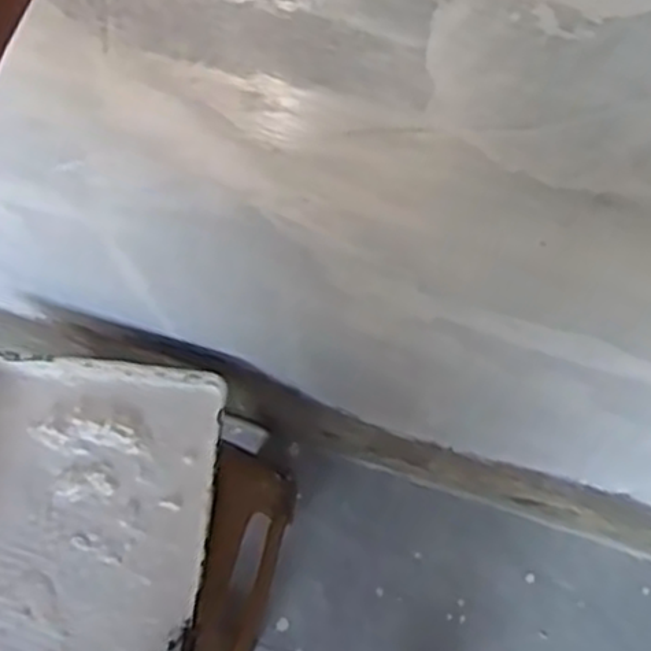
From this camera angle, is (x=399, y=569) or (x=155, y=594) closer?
(x=155, y=594)

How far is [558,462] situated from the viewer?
42.36 inches

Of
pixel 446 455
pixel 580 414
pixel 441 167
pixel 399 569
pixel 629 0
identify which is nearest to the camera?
pixel 629 0

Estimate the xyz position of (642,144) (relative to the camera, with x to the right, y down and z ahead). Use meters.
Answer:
(0.130, -0.075, 0.394)

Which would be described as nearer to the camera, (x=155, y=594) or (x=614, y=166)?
(x=614, y=166)

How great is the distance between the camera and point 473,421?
99.7cm

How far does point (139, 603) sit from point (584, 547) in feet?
2.560

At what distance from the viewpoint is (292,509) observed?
4.819ft

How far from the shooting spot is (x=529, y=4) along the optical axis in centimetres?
33.6

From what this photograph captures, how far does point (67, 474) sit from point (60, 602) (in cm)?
13.2

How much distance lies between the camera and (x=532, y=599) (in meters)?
1.445

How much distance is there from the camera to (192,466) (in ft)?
3.408

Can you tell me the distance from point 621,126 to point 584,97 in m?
0.024

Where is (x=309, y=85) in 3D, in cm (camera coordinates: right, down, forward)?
(-0.8, -11.0, 44.0)

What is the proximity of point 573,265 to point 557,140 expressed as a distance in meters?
0.126

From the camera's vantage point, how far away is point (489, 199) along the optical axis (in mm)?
490

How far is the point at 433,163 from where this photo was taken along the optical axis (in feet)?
1.564

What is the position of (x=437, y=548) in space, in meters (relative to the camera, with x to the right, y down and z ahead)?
(0.172, 0.341, 1.468)

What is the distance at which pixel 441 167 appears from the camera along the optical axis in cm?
47.7

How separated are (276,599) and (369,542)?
0.165m

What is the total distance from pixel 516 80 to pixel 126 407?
75.4 centimetres

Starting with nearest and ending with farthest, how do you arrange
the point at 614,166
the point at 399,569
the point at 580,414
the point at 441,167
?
the point at 614,166, the point at 441,167, the point at 580,414, the point at 399,569

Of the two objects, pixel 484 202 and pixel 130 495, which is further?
pixel 130 495
